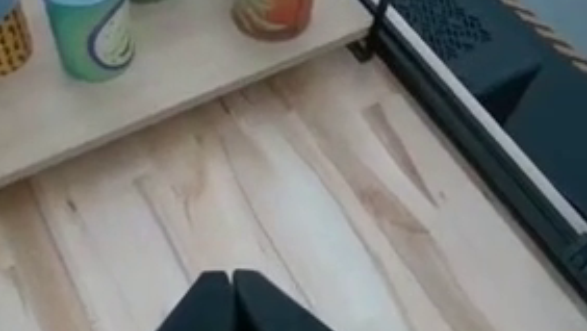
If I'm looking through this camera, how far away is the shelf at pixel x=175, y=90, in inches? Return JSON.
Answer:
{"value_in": 21.0}
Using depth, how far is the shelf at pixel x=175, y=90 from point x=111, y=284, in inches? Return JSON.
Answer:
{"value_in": 6.3}
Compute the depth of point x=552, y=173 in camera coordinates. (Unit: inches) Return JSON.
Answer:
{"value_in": 63.8}
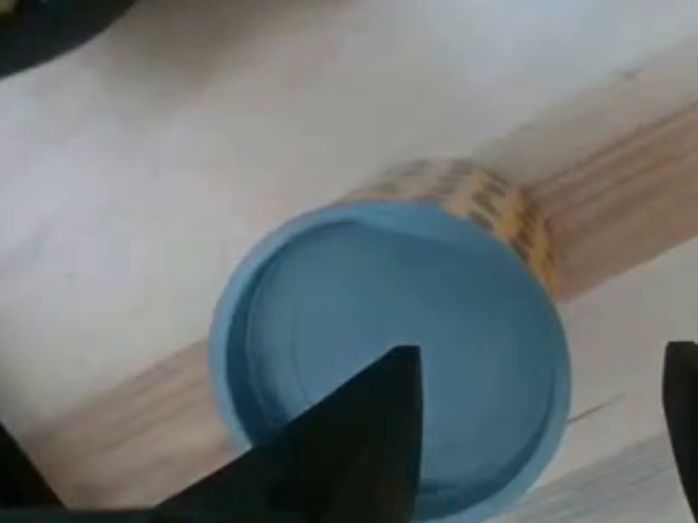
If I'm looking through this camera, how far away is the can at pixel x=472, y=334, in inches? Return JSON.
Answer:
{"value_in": 4.8}
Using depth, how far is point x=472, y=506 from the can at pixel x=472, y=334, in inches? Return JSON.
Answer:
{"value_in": 1.2}
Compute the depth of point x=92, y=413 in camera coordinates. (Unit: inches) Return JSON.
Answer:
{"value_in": 8.5}
